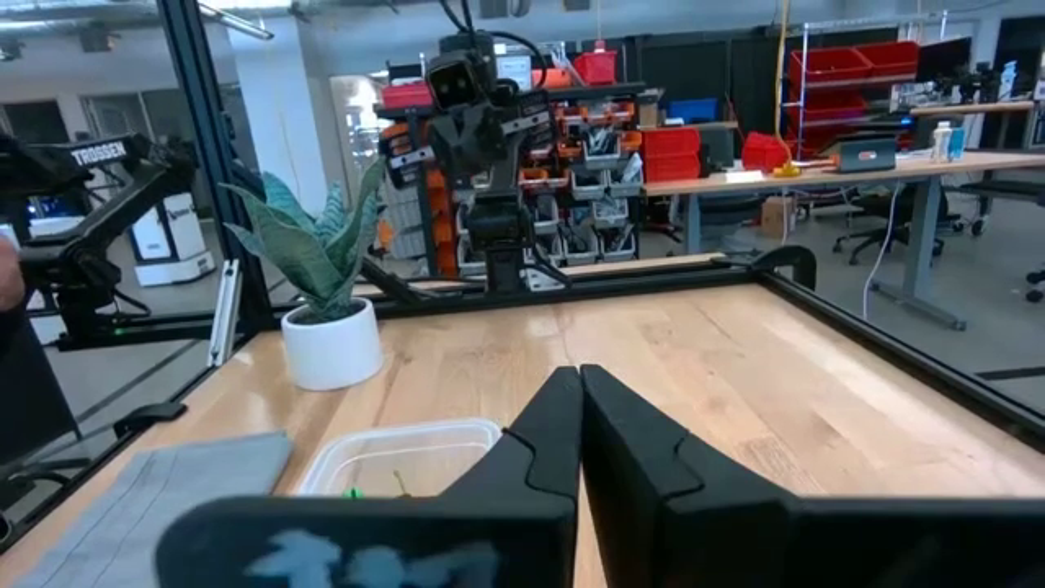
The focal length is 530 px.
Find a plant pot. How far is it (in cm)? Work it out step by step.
Position in the image: (332, 348)
Endpoints: (287, 353), (377, 338)
Size in pixels = sqrt((377 - 287)^2 + (353 - 338)^2) = 91 px
True size: about 9.3 cm
Distance = focal length * true size / size in pixels = 530 * 9.3 / 91 = 54.2 cm
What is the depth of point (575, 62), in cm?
223.2
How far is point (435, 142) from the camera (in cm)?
52.3
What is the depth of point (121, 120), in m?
4.14
